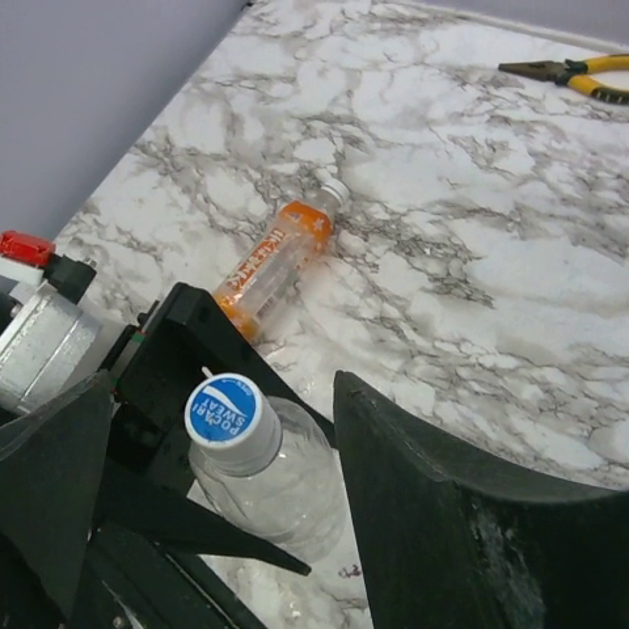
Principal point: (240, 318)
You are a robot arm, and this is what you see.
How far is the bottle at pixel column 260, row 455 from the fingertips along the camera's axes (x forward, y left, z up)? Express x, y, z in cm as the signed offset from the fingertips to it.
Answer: 3.7, -1.3, -3.0
